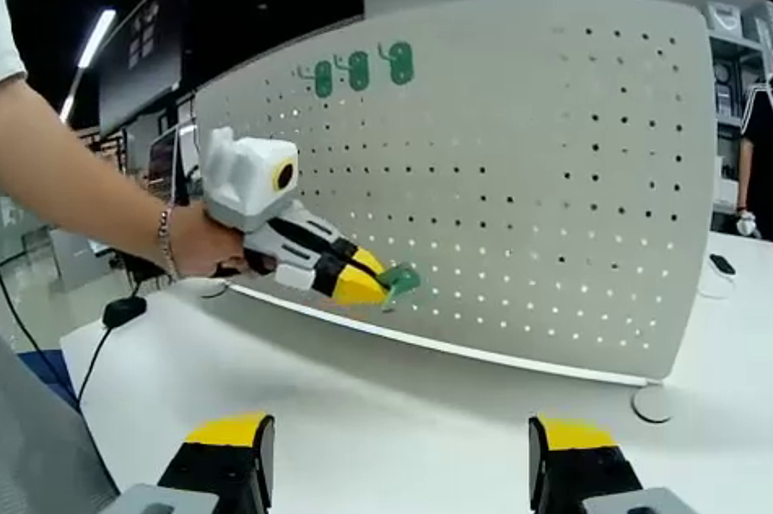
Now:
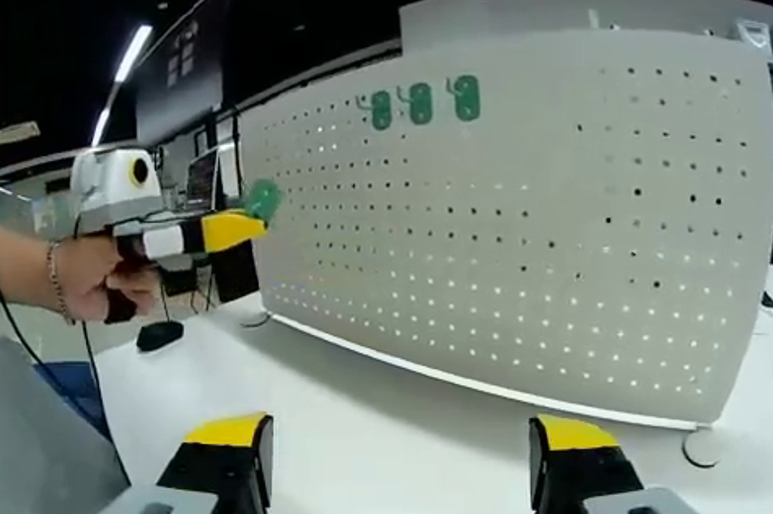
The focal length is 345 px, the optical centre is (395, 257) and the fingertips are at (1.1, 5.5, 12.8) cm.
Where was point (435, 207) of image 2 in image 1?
[393, 167]
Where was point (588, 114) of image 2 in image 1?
[545, 72]
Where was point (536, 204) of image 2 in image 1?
[492, 160]
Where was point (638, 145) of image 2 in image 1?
[593, 101]
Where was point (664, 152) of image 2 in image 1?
[619, 107]
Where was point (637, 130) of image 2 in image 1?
[592, 87]
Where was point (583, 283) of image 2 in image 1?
[539, 238]
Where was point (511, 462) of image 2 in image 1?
[471, 420]
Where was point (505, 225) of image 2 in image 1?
[462, 182]
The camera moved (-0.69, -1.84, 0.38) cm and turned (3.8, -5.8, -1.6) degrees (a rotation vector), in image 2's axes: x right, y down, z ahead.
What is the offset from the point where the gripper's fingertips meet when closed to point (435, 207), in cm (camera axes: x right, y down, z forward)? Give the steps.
Same point in image 1: (393, 167)
Lens distortion: too large to triangulate
Depth by eye ~ 35.1 cm
Right of the camera = (x - centre x) * depth / focal length = (435 - 395) * 35.1 / 345 = 4.1 cm
Down from the camera = (y - centre y) * depth / focal length = (207 - 257) * 35.1 / 345 = -5.1 cm
From the fingertips = (right, down, depth) - fingertips = (4.1, -5.1, 35.1) - (1.1, 5.5, 12.8) = (3.0, -10.6, 22.3) cm
Would closing now pinch that exact spot? no
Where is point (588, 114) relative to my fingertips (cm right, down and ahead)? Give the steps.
Same point in image 1: (545, 72)
Lens distortion: too large to triangulate
Depth by eye ~ 23.8 cm
Right of the camera ~ 16.2 cm
Down from the camera ~ -12.0 cm
From the fingertips = (right, down, depth) - fingertips = (16.2, -12.0, 23.8) - (1.1, 5.5, 12.8) = (15.1, -17.5, 11.0) cm
Would closing now pinch that exact spot? no
